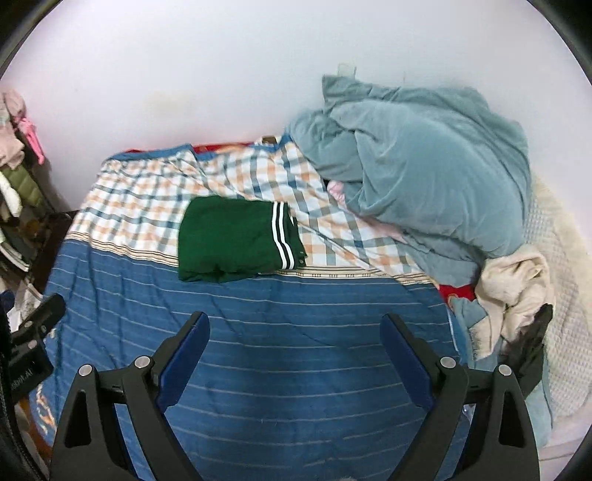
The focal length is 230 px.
For this image, determine the depth of point (134, 261). About 55.1 cm.
What distance is the green garment from the camera at? Write "N/A" for anything that's not in the picture. About 60.4 cm.
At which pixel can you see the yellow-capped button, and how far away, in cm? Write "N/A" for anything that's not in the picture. N/A
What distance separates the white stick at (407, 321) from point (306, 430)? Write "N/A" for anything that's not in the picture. N/A
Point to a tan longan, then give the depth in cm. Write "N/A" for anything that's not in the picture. N/A
